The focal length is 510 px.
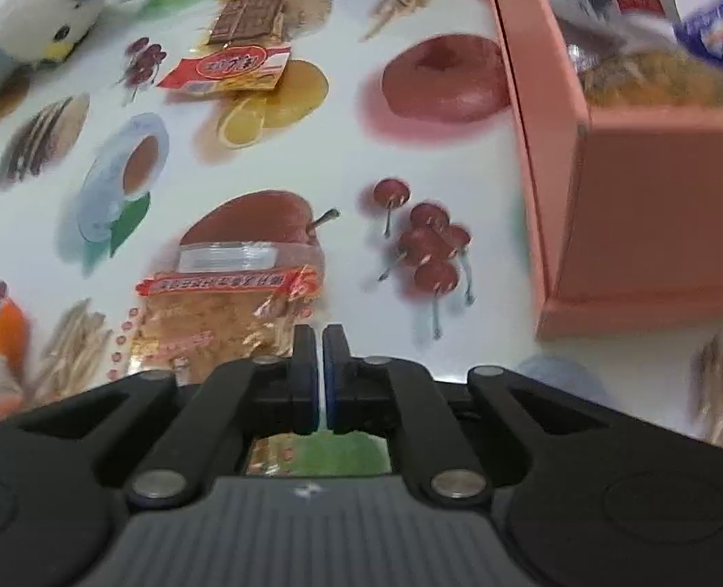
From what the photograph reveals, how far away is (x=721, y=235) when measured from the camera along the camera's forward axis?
0.397 ft

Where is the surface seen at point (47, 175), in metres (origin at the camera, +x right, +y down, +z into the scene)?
(-0.236, -0.083, 0.326)

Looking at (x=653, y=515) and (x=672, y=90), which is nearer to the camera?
(x=653, y=515)

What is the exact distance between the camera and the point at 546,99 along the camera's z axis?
0.135m

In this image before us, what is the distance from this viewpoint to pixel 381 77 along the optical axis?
0.953 ft

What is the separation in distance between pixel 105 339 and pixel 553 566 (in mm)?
249

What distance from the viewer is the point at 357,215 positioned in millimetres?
247

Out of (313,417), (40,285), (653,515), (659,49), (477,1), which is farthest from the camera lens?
(477,1)

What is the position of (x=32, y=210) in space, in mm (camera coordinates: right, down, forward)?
(-237, -53, 311)

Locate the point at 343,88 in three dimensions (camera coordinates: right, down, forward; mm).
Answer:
(-10, -125, 294)

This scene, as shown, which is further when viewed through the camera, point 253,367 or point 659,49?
point 659,49

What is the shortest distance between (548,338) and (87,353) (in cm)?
22.3

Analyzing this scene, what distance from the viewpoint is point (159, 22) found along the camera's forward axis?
38.4cm

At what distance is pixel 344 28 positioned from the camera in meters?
0.320

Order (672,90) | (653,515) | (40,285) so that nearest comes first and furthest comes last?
(653,515) → (672,90) → (40,285)

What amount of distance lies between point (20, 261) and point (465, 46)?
0.326 meters

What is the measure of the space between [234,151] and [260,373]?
22.1cm

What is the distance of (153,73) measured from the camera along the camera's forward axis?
349 mm

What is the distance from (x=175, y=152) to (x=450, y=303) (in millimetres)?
200

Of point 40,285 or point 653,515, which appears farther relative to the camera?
point 40,285

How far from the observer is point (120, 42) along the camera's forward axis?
0.388 metres

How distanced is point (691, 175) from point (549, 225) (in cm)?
5.9

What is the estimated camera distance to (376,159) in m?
0.261
